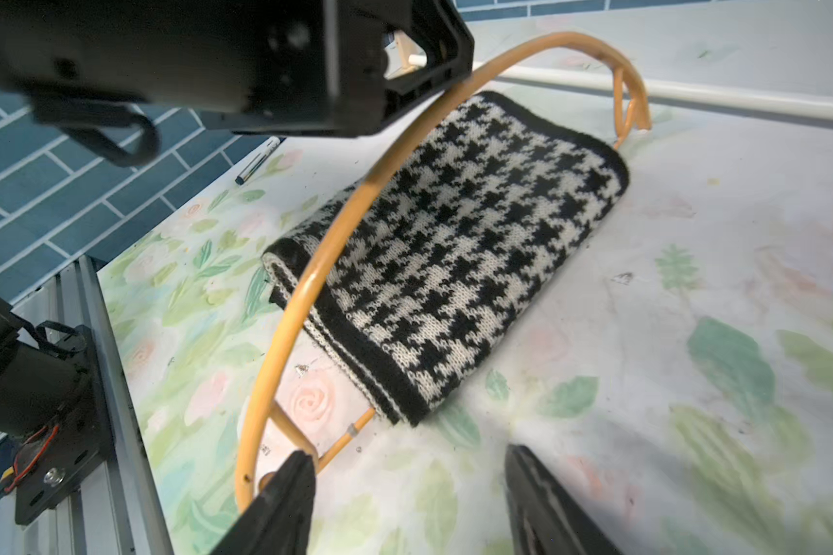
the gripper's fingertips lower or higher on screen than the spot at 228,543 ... higher
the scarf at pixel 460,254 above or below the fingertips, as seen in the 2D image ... above
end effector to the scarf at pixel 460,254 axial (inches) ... 4.7
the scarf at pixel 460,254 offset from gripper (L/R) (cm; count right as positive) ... +3.5
